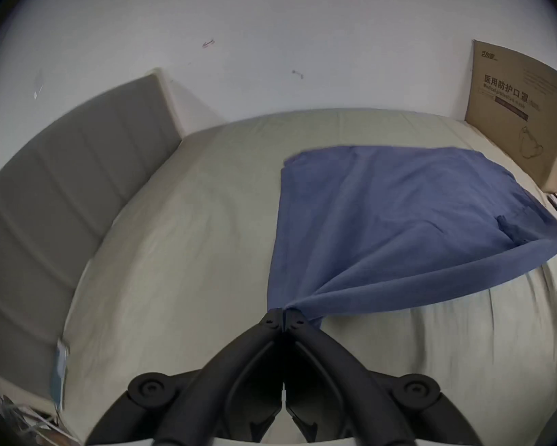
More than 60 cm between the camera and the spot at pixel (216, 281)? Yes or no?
no

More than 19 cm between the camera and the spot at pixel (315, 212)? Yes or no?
yes

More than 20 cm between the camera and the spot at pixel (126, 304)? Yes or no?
yes

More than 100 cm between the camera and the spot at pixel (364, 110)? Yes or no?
no

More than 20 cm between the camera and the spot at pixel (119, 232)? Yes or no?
yes

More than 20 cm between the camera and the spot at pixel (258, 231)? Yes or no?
yes

